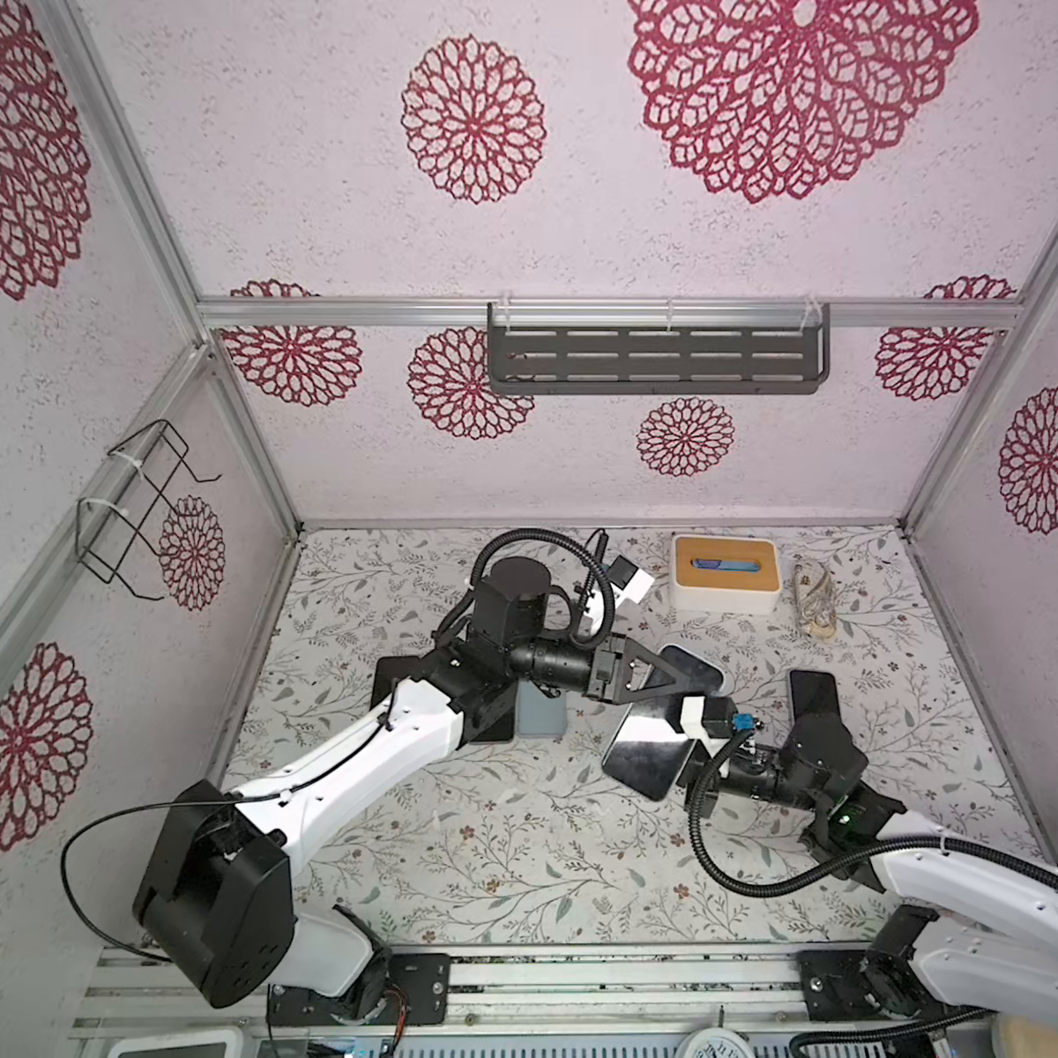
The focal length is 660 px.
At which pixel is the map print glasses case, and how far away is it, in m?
(813, 587), 1.104 m
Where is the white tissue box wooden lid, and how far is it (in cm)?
(709, 574), 110.4 cm
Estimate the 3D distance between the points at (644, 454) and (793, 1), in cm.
62.4
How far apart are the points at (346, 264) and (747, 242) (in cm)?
54.8
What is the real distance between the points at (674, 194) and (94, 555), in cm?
81.2
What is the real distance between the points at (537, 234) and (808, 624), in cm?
70.7
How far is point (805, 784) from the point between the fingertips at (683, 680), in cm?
14.8
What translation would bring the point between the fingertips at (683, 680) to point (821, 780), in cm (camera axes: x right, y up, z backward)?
11.7, -8.5, 5.8
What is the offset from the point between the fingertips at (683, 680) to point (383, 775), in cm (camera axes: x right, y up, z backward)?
-26.0, -5.3, 15.2
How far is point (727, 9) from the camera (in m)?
0.699
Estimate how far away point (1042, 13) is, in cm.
71.0
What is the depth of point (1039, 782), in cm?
96.9
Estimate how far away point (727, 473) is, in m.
1.210
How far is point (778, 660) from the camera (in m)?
1.050
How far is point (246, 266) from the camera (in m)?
0.903
